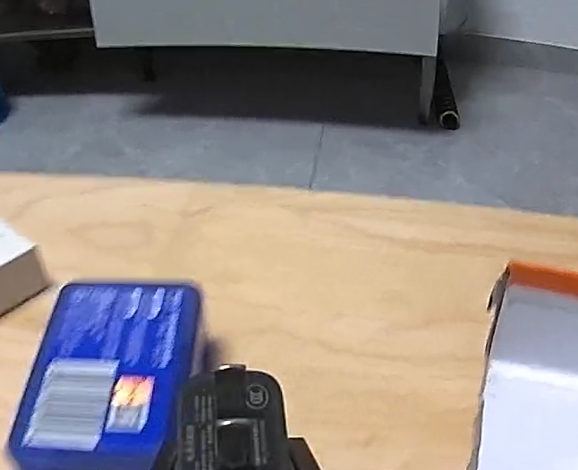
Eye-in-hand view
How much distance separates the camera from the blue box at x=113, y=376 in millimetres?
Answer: 197
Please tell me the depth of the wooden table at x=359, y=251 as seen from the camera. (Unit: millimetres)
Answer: 296
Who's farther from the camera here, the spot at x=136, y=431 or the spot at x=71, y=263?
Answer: spot at x=71, y=263
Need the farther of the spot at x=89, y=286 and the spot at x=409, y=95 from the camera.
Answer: spot at x=409, y=95
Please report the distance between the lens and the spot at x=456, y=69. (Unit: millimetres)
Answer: 1393
